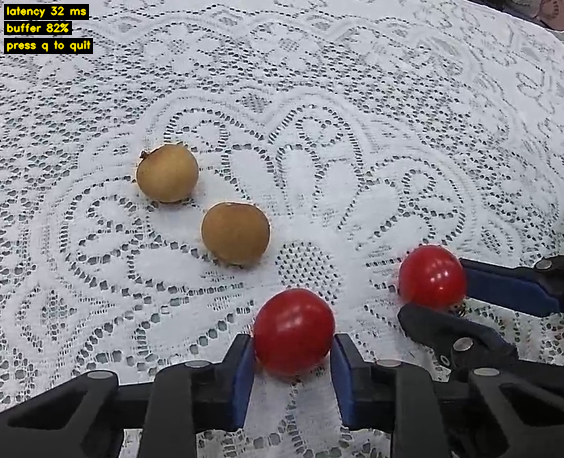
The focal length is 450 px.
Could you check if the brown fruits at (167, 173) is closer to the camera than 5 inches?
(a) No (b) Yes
a
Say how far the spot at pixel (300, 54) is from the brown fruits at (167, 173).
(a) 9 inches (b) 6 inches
b
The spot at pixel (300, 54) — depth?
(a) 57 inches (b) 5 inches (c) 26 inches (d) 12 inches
d
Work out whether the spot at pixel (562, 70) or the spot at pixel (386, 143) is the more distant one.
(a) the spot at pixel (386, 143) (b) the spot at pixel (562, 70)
b
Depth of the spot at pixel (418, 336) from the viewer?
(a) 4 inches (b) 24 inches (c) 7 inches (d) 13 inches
c
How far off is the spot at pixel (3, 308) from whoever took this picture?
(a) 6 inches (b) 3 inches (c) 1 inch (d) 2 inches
a
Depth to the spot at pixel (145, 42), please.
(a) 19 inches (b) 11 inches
b
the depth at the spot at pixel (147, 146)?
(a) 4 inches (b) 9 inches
b
